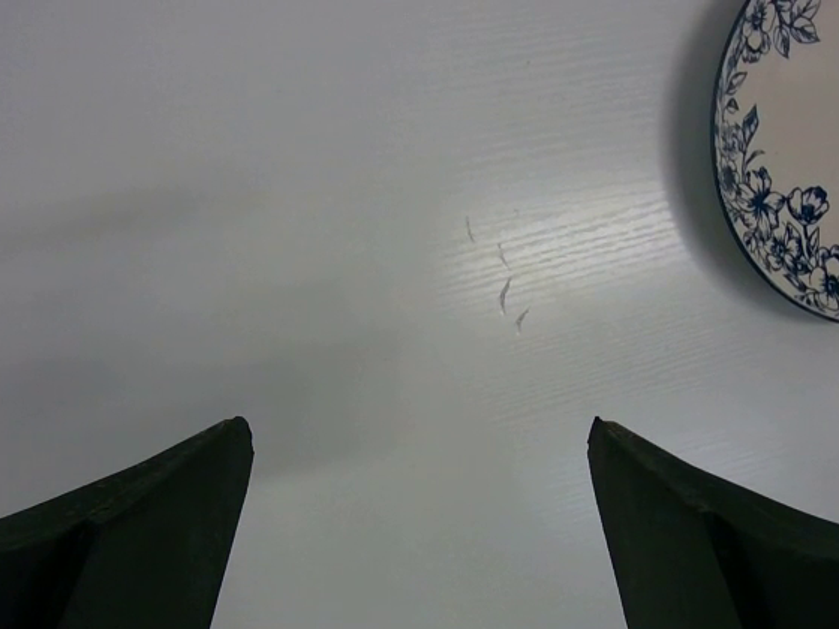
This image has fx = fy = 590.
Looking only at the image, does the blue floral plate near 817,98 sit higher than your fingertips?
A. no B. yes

B. yes

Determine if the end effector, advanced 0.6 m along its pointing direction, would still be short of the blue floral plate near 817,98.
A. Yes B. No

B. No

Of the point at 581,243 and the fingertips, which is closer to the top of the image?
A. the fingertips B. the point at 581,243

B. the point at 581,243

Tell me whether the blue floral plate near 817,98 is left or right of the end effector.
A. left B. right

B. right

